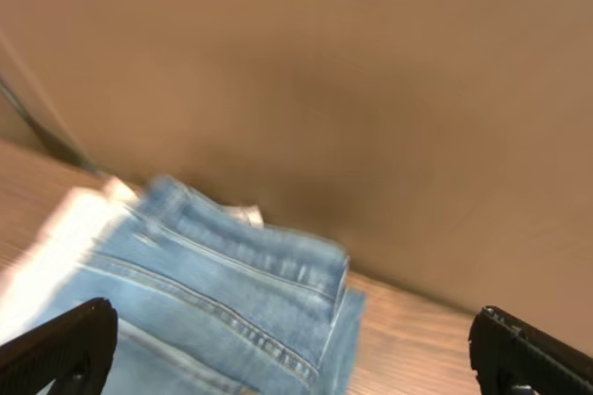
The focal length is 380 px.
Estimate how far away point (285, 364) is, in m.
0.252
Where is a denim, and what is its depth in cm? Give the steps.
Location: (240, 309)
Endpoints: (83, 264), (349, 370)
Span in the image = √((349 - 83)² + (370 - 264)²) = 286 px
Actual span ≈ 21.5 cm
Depth = focal length · actual span / span in the image = 380 · 21.5 / 286 = 28.6 cm
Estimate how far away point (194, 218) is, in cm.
29.9
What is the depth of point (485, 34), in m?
0.155
